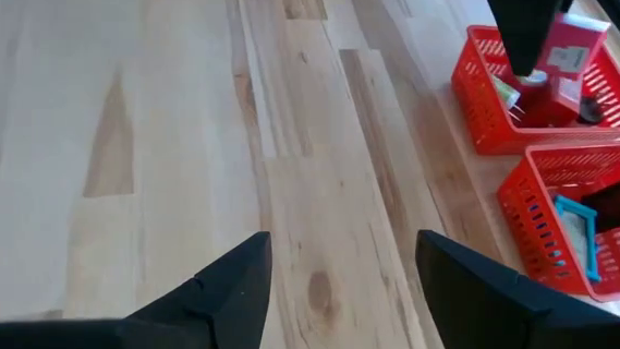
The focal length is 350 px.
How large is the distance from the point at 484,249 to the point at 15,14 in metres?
0.426

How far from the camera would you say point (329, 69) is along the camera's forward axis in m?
0.333

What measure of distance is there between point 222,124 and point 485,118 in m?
0.222

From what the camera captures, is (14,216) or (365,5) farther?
(365,5)

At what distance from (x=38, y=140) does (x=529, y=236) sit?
36.8 cm

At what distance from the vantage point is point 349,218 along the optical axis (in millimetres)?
269

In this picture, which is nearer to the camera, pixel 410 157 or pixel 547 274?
pixel 547 274

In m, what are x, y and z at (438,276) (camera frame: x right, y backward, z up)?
(0.033, -0.089, -0.026)

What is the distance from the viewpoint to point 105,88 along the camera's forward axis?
278 mm

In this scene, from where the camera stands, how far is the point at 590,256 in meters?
0.256

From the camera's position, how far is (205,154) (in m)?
0.270

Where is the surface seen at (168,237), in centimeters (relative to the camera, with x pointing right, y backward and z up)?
(-9.5, -23.7, -4.2)

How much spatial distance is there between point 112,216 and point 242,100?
5.22 inches

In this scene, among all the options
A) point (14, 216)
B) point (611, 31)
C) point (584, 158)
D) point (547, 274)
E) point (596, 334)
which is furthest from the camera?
point (611, 31)

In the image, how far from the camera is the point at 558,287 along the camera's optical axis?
0.243 metres

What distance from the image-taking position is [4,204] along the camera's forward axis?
0.744 feet

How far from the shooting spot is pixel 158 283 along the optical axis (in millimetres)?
224

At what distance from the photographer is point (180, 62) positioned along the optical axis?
0.996 ft

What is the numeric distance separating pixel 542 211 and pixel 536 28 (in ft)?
0.407

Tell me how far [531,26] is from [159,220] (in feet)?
0.895

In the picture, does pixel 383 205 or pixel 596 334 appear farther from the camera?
pixel 383 205

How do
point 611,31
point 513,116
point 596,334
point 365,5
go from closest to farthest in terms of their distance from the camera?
point 596,334 < point 513,116 < point 365,5 < point 611,31

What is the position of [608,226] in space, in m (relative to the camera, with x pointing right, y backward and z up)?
(0.252, -0.288, -0.044)
